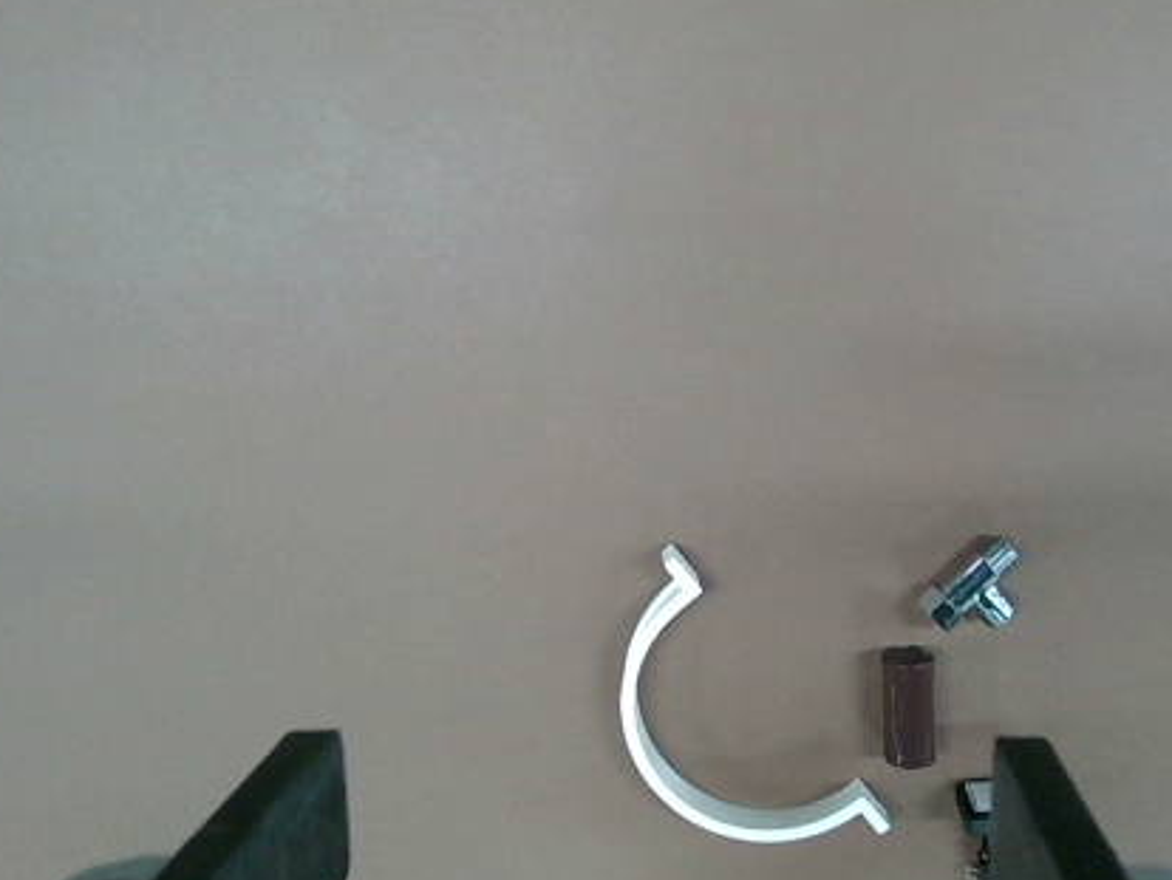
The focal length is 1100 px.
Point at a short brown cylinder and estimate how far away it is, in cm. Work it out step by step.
Position in the image: (907, 666)
Opposite edges: (906, 646), (911, 767)
Size in pixels = sqrt((911 - 906)^2 + (767 - 646)^2) = 121 px
Real size: about 6.6 cm
Depth = focal length * real size / size in pixels = 1100 * 6.6 / 121 = 60.0 cm
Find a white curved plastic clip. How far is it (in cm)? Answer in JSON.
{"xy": [737, 821], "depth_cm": 61.5}
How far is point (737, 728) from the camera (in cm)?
62.3
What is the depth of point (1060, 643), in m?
0.623
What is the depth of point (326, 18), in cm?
57.3
